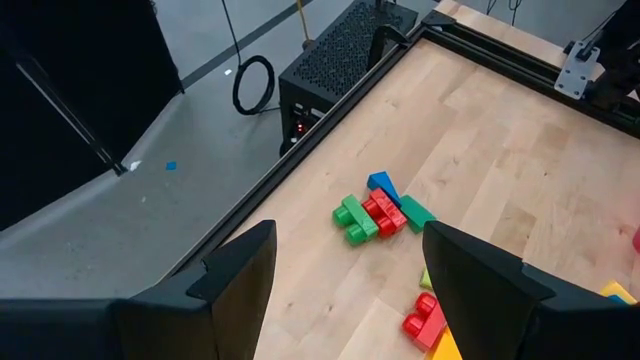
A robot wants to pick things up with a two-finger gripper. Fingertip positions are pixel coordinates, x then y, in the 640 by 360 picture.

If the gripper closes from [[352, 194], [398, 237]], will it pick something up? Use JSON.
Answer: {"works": true}

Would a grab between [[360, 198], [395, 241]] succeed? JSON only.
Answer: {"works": true}

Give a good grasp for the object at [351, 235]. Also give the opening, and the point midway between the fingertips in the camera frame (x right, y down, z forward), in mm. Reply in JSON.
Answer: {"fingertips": [[363, 198], [401, 236]], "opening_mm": 77, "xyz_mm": [86, 49, 470]}

